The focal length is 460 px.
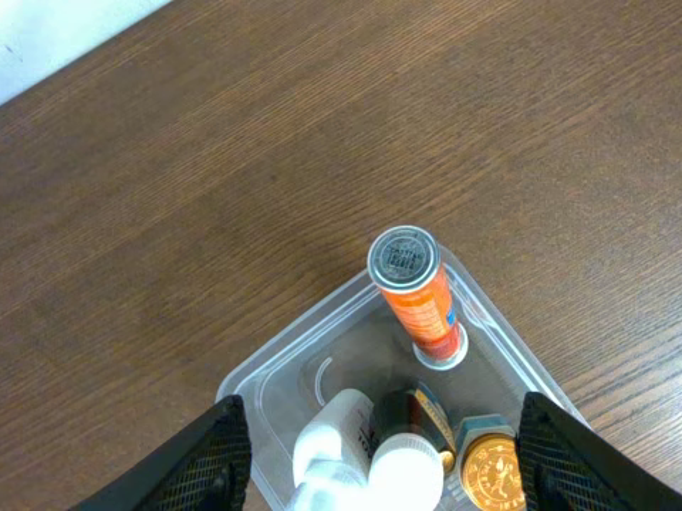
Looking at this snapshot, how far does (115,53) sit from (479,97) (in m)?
0.274

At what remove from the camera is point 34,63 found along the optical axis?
1.181 ft

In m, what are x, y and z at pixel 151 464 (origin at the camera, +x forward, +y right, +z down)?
(0.069, -0.027, 0.030)

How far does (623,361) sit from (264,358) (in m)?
0.221

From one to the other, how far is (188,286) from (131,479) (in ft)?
0.912

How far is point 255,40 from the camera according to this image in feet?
1.132

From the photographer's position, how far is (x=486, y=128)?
1.005 ft

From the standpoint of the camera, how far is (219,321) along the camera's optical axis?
1.068ft

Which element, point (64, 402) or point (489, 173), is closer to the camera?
point (489, 173)

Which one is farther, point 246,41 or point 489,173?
point 246,41

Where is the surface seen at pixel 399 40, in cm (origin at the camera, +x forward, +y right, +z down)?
(32.5, 4.2, -15.3)

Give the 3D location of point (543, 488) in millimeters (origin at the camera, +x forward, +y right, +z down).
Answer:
(79, 36, 42)

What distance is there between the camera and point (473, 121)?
309 millimetres

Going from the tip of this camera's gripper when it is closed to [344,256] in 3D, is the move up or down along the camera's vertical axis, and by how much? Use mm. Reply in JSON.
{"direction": "up", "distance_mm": 33}

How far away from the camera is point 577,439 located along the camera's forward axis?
6.9 centimetres

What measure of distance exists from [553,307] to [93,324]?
31.6cm

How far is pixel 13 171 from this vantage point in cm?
36.8

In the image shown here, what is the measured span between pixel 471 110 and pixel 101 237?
0.910 ft

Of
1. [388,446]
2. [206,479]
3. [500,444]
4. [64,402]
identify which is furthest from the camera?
[64,402]

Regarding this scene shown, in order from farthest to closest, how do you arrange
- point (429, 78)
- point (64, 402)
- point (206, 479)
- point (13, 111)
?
point (13, 111)
point (64, 402)
point (429, 78)
point (206, 479)

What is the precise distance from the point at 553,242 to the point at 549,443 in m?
0.242

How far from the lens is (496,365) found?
28.8 centimetres

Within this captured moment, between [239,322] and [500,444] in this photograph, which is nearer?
[500,444]

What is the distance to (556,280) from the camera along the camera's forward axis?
0.287 metres

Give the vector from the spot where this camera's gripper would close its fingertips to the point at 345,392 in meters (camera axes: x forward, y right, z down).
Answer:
(0.190, -0.005, 0.050)

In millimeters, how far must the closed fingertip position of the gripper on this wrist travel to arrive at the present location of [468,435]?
178

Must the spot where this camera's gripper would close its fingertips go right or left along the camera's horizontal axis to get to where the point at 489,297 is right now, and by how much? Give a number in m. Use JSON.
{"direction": "right", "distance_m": 0.089}
